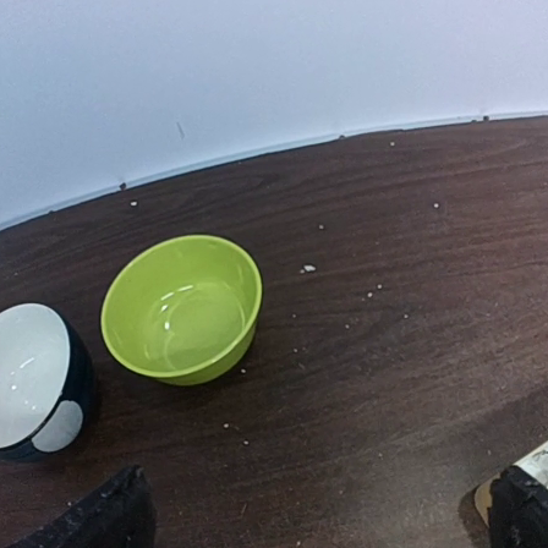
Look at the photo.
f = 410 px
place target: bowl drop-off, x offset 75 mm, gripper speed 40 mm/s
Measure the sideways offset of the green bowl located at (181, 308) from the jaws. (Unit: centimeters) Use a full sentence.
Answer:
Seen from the wrist camera, the green bowl located at (181, 308) is offset from the fingertips by 10.7 cm to the left.
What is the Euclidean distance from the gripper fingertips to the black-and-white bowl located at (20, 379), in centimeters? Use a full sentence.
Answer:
The gap between the jaw tips and the black-and-white bowl located at (20, 379) is about 28.3 cm.
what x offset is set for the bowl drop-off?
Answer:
75 mm
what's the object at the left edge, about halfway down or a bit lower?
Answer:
It's a bowl or cup, white inside with a dark outside and a pale patch.
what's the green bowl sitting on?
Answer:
a dark wood-grain surface
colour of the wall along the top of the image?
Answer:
pale bluish white
